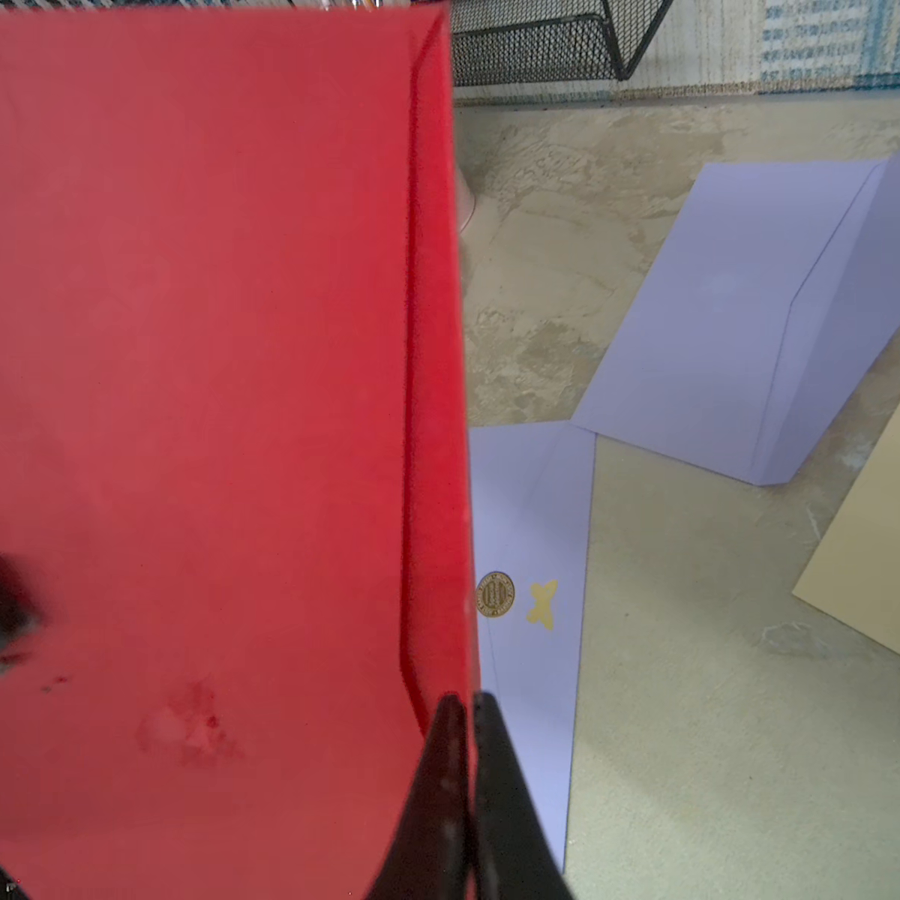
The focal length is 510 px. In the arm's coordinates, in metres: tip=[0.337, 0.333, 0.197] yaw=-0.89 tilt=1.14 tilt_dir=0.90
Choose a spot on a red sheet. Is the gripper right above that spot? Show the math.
Red sheet: pixel (109, 339)
Where the gripper would land: (632, 798)
Gap right in the picture ≈ -0.029 m
Gap up in the picture ≈ 0.043 m
Picture right, in the arm's axes = (cos(yaw), sin(yaw)) = (cos(-0.89), sin(-0.89)) = (0.629, -0.777)
Picture up, in the arm's axes = (-sin(yaw), cos(yaw)) = (0.777, 0.629)
Move = gap right × picture right + gap up × picture up = -0.029 × (0.629, -0.777) + 0.043 × (0.777, 0.629) = (0.015, 0.050) m
Target = tip + move = (0.337, 0.333) + (0.015, 0.050) = (0.352, 0.383) m
Length of the move = √(0.015² + 0.050²) = 0.052 m
Lined up (within 0.02 m)? 0.052 ≥ 0.02, so no
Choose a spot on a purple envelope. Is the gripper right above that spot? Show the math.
Purple envelope: pixel (799, 257)
Where the gripper would land: (632, 798)
Gap right in the picture ≈ 0.151 m
Gap up in the picture ≈ 0.259 m
Picture right, in the arm's axes = (cos(yaw), sin(yaw)) = (cos(-0.89), sin(-0.89)) = (0.629, -0.777)
Picture up, in the arm's axes = (-sin(yaw), cos(yaw)) = (0.777, 0.629)
Move = gap right × picture right + gap up × picture up = 0.151 × (0.629, -0.777) + 0.259 × (0.777, 0.629) = (0.296, 0.046) m
Target = tip + move = (0.337, 0.333) + (0.296, 0.046) = (0.633, 0.379) m
Length of the move = √(0.296² + 0.046²) = 0.300 m
Lined up (within 0.02 m)? 0.300 ≥ 0.02, so no
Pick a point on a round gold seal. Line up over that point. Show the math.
Round gold seal: pixel (495, 589)
Where the gripper would land: (632, 798)
Gap right in the picture ≈ -0.061 m
Gap up in the picture ≈ 0.097 m
Picture right, in the arm's axes = (cos(yaw), sin(yaw)) = (cos(-0.89), sin(-0.89)) = (0.629, -0.777)
Picture up, in the arm's axes = (-sin(yaw), cos(yaw)) = (0.777, 0.629)
Move = gap right × picture right + gap up × picture up = -0.061 × (0.629, -0.777) + 0.097 × (0.777, 0.629) = (0.037, 0.108) m
Target = tip + move = (0.337, 0.333) + (0.037, 0.108) = (0.374, 0.441) m
Length of the move = √(0.037² + 0.108²) = 0.114 m
Lined up before the move (within 0.02 m)? 0.114 ≥ 0.02, so no
